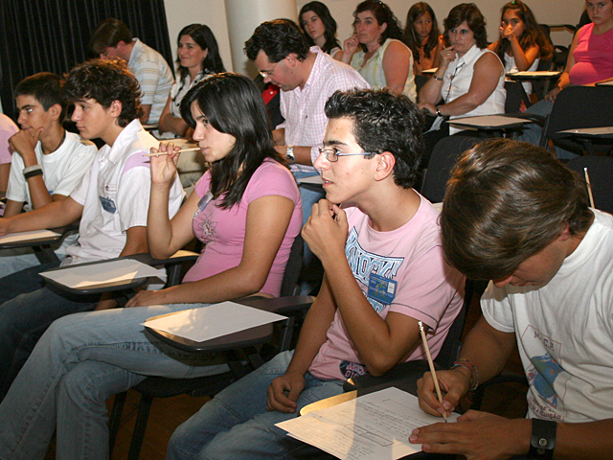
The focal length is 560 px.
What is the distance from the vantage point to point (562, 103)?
2982 mm

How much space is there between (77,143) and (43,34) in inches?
136

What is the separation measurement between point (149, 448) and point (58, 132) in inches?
63.6

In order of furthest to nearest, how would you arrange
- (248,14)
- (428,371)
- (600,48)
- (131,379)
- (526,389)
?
(248,14), (600,48), (526,389), (131,379), (428,371)

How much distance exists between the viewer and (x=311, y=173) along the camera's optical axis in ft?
9.29

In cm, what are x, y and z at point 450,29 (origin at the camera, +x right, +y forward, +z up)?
(92, 357, 128)

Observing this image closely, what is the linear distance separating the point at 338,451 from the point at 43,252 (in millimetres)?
1824

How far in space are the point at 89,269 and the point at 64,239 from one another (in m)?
0.86

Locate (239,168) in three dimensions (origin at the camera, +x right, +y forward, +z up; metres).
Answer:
(-0.22, 1.84, 0.20)

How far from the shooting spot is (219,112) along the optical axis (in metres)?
1.81

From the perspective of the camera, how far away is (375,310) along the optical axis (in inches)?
52.2

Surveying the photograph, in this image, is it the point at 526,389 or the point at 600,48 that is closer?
the point at 526,389

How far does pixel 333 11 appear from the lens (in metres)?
7.13

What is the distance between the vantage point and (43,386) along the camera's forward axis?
5.08 ft

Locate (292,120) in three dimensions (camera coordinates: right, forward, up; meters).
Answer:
(-0.07, 3.01, 0.59)

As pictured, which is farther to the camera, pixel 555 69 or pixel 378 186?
pixel 555 69

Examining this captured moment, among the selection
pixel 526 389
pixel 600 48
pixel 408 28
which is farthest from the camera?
pixel 408 28

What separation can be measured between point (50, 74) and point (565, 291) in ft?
9.01

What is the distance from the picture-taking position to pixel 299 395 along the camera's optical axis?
1.34m

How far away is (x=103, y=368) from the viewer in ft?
5.07

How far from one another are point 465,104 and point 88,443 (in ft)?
9.48

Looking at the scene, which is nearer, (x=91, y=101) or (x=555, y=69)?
(x=91, y=101)

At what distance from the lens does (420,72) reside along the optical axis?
19.0 feet
